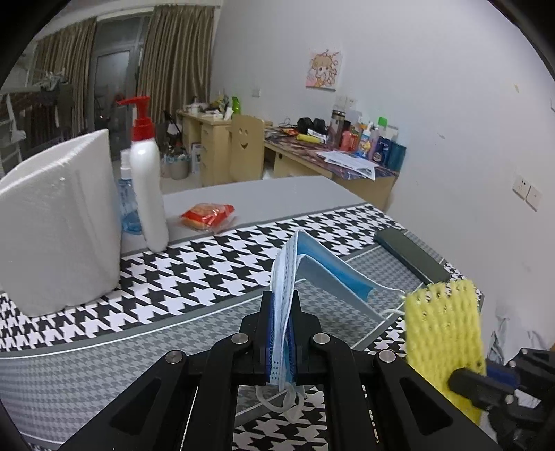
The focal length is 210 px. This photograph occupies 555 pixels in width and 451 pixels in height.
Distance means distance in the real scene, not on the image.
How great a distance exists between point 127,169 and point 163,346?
226 millimetres

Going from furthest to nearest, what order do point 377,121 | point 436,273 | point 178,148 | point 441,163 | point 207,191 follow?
point 178,148, point 377,121, point 441,163, point 207,191, point 436,273

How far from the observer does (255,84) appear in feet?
5.764

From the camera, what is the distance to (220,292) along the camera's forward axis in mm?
225

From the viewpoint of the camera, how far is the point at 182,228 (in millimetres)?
304

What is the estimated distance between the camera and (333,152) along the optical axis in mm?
934

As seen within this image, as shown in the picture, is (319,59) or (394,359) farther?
(319,59)

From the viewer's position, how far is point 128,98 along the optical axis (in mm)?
2155

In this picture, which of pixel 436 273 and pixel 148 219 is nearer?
pixel 148 219

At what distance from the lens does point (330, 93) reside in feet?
3.755

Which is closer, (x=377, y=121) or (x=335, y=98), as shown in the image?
(x=377, y=121)

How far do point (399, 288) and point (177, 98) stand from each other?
3.717 meters

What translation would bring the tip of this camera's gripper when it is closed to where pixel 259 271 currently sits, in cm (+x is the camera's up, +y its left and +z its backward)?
(-0.2, 2.4, -13.2)

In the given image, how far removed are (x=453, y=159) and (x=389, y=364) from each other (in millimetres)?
1099

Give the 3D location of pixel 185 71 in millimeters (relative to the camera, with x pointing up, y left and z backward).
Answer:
(2684, 1478, -2318)

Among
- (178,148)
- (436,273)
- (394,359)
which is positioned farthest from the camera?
(178,148)

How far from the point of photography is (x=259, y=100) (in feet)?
5.866

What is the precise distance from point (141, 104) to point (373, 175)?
31.02 inches

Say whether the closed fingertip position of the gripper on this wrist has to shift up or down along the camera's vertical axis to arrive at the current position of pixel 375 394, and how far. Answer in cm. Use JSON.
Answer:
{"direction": "down", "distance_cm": 2.1}

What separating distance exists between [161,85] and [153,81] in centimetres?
17.0

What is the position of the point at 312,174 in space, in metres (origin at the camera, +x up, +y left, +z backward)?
(0.250, -0.124, -0.768)

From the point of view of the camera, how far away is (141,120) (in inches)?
6.74

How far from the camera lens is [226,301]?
0.218 metres

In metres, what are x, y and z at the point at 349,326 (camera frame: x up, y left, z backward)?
(-0.093, -0.077, -0.213)

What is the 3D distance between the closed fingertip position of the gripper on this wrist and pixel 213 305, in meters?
0.110

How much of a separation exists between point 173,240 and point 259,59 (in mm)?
2276

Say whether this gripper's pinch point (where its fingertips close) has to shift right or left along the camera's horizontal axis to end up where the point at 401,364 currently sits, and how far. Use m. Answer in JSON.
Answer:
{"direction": "right", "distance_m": 0.045}
